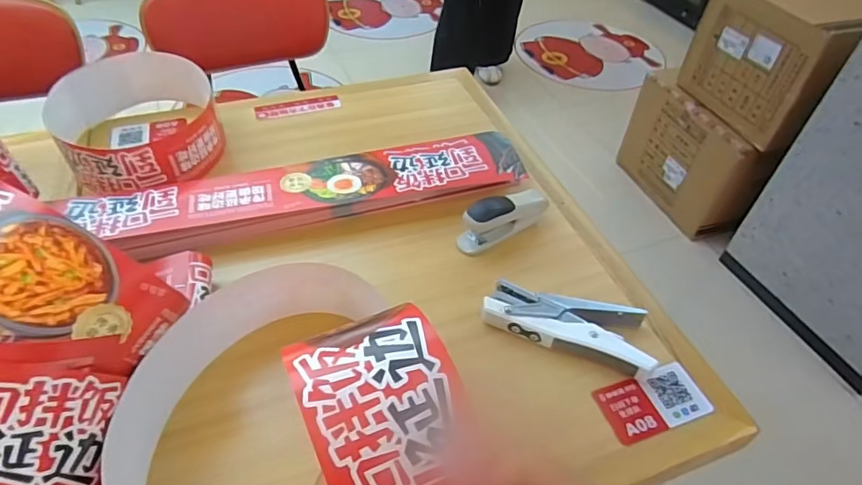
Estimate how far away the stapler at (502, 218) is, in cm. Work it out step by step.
Edge pixels: (456, 243), (545, 197)
Physical span ≈ 12.1 cm
Span in pixels = √((545 − 456)² + (243 − 197)²) = 100 px
Focal length ≈ 510 px
Distance = focal length × physical span ÷ span in pixels = 510 × 12.1 ÷ 100 = 61.7 cm
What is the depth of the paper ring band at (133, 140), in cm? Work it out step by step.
Edge pixels: (43, 122), (220, 122)
Physical span ≈ 23.9 cm
Span in pixels = 220 − 43 = 177 px
Distance = focal length × physical span ÷ span in pixels = 510 × 23.9 ÷ 177 = 68.9 cm
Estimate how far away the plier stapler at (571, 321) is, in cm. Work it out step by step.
Edge pixels: (482, 302), (658, 361)
Physical span ≈ 19.1 cm
Span in pixels = √((658 − 482)² + (361 − 302)²) = 186 px
Distance = focal length × physical span ÷ span in pixels = 510 × 19.1 ÷ 186 = 52.4 cm
